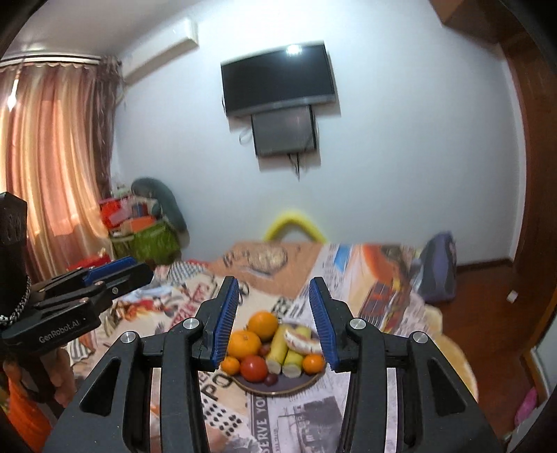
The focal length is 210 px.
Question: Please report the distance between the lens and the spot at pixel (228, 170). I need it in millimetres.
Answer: 1482

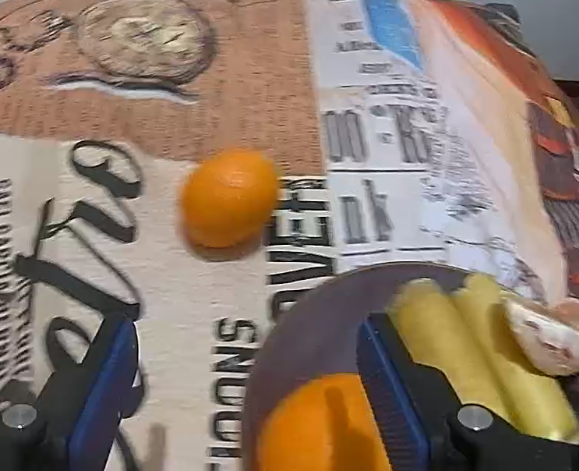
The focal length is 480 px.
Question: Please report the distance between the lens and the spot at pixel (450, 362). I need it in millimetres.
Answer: 206

